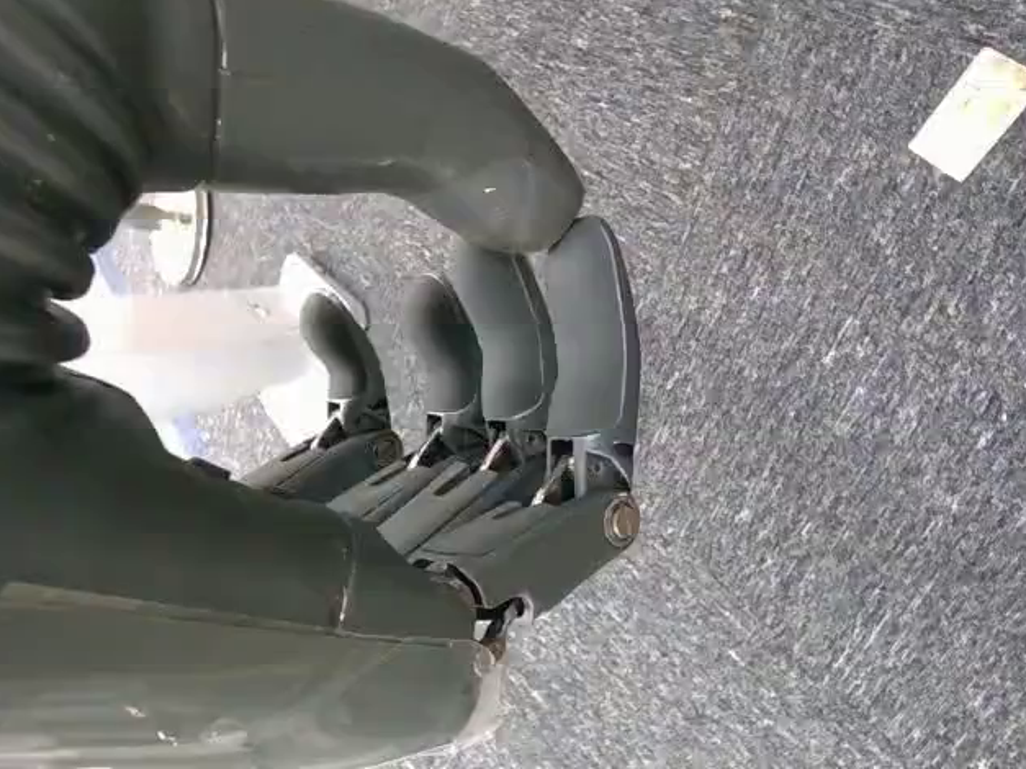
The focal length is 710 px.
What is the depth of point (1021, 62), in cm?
52.7
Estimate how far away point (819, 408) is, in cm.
63.7
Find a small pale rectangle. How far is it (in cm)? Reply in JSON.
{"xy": [977, 110], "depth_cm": 54.7}
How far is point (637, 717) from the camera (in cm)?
77.8
